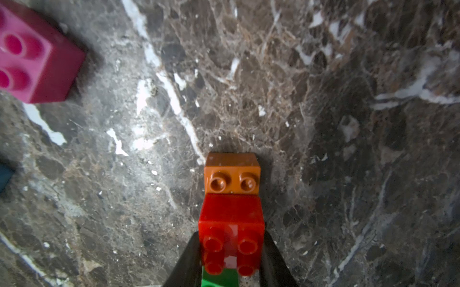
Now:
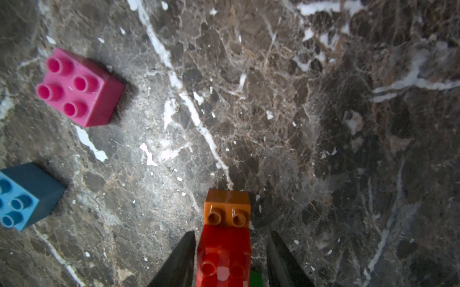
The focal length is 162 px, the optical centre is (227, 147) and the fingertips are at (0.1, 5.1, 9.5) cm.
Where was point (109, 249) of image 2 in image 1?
[73, 240]
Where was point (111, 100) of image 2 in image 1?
[67, 71]
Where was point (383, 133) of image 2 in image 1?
[377, 143]
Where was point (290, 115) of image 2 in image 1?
[284, 114]
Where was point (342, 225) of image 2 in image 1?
[320, 229]
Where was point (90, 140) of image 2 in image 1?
[42, 119]
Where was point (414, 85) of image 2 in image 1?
[417, 95]
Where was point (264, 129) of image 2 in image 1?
[254, 127]
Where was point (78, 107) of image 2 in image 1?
[14, 76]
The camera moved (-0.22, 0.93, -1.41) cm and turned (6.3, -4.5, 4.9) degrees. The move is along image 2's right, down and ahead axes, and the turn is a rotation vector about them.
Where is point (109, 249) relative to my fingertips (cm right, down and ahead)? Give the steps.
Same point in image 1: (73, 240)
Lens distortion: small
With the camera's turn undone = (73, 240) rotated by (-6.3, 4.5, -4.9) degrees = (94, 271)
Shift in y = 271 - 249 = 22 px
Pixels from centre = 271 - 147 = 124 px
Depth = (focal length * move down - pixels from centre * move ahead) / shift = (162 * 0.93 - 124 * (-1.41)) / 22 = (150.66 - (-174.84)) / 22 = 325.5 / 22 = 14.8 cm
Right of the camera ≈ -10.9 cm
Down from the camera ≈ 8.8 cm
Offset = (right, down, depth) - fingertips = (-10.9, 8.8, 14.8) - (0.1, 5.1, 9.5) = (-11.0, 3.7, 5.3) cm
Is that point where the fingertips would close? no
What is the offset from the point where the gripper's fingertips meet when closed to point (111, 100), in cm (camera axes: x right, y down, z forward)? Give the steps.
Same point in image 1: (67, 71)
Lens distortion: small
With the camera's turn undone = (67, 71) rotated by (-6.3, 4.5, -4.9) degrees = (91, 108)
Shift in x = 91 - 111 = -20 px
Pixels from centre = 91 - 227 = -136 px
Depth = (focal length * move right - pixels from centre * move ahead) / shift = (162 * (-0.22) - (-136) * (-1.41)) / (-20) = (-35.64 - 191.76) / (-20) = -227.4 / (-20) = 11.4 cm
Right of the camera ≈ -8.2 cm
Down from the camera ≈ -3.1 cm
Offset = (right, down, depth) - fingertips = (-8.2, -3.1, 11.4) - (0.1, 5.1, 9.5) = (-8.3, -8.2, 1.9) cm
Is that point where the fingertips would close? no
